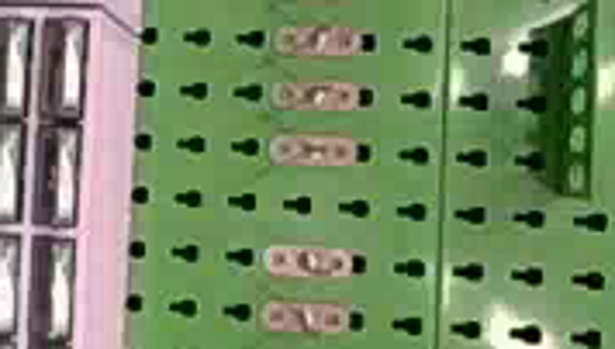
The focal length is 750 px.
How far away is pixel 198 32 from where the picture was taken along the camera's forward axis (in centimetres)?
70.3

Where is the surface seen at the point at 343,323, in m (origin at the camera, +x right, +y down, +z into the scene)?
(0.029, 0.131, 0.688)

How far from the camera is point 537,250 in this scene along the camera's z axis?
0.696 m

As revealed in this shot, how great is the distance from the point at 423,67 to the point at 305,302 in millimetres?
236

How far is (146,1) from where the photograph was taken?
2.242 ft

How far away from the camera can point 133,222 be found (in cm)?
68.6

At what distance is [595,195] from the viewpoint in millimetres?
620

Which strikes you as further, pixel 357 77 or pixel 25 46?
pixel 357 77

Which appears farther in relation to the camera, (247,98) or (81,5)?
(247,98)

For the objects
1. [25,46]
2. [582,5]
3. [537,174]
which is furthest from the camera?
[537,174]

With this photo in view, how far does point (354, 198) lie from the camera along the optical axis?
0.689 metres

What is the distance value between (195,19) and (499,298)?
367 millimetres

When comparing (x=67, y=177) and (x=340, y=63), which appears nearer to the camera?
(x=67, y=177)

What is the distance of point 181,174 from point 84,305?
0.590 ft

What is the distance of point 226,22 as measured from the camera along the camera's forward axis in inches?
27.01

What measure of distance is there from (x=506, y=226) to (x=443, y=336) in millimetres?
111

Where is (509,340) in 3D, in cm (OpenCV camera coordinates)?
(17.0, 14.2, 69.5)

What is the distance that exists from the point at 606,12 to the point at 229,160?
329 millimetres

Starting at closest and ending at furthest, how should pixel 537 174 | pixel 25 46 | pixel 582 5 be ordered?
pixel 25 46, pixel 582 5, pixel 537 174

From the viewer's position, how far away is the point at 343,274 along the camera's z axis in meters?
0.690

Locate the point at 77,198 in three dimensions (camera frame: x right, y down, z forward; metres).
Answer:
(-0.168, 0.018, 0.531)

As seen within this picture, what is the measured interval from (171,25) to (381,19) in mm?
193

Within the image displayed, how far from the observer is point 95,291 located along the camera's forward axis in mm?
573
